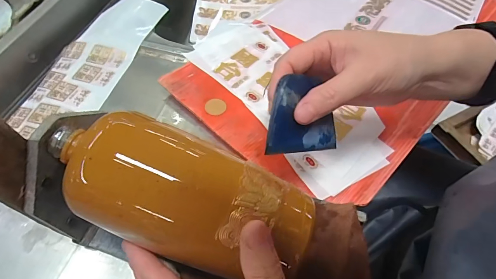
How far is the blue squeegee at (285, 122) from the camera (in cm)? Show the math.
Opposite edges: (299, 74), (299, 153)
Actual size ≈ 6.1 cm
Apparent size = 153 - 74 = 79 px
Focal length ≈ 300 px
Depth = focal length × actual size / apparent size = 300 × 6.1 / 79 = 23.2 cm
